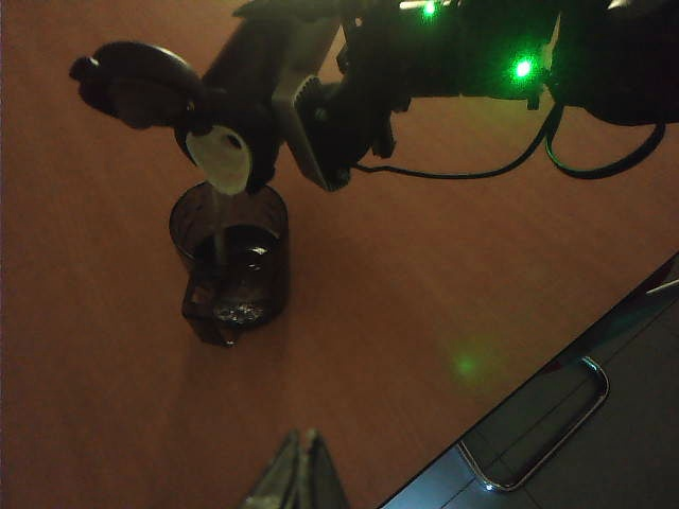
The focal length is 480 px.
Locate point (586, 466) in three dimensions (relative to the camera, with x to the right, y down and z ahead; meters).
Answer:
(0.554, 0.491, 1.128)

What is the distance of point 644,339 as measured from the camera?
4.323ft

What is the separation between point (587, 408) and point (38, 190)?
1238 millimetres

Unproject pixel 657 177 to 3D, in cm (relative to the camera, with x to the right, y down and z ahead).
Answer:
(32.1, -8.1, 50.3)

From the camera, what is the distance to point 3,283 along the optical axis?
39.7 cm

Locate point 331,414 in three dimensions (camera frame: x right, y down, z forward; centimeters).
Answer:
(-1.2, 11.5, 35.0)

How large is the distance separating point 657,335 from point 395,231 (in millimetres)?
1213

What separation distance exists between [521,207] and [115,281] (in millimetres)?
376

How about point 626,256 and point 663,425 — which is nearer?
point 626,256

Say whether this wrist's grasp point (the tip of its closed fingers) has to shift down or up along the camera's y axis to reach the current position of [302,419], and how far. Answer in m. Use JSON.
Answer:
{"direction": "down", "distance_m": 0.080}

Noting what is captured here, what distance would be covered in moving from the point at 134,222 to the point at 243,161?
21.7cm

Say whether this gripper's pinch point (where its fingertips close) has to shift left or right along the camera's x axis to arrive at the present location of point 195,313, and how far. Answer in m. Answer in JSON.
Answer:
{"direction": "left", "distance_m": 0.088}

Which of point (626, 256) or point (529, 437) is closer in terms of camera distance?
point (626, 256)

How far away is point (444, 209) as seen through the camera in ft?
1.527

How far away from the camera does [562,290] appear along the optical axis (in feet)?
1.377

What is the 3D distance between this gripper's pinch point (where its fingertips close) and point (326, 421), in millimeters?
265

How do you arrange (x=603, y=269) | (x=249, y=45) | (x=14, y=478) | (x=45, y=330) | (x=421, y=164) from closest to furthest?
(x=249, y=45)
(x=14, y=478)
(x=45, y=330)
(x=603, y=269)
(x=421, y=164)

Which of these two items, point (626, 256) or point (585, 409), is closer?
point (626, 256)

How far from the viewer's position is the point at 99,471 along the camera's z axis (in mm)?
321

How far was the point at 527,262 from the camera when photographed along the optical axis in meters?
0.434

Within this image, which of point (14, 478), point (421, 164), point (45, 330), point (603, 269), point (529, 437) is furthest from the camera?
point (529, 437)

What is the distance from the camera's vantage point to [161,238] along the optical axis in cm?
43.0

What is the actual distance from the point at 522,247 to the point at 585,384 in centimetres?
96.9

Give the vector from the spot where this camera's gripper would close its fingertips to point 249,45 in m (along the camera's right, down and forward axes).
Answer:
(-0.046, -0.156, 0.176)

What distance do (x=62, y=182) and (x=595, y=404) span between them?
1235 mm

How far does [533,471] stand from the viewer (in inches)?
43.38

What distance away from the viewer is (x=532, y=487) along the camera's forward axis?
3.577 feet
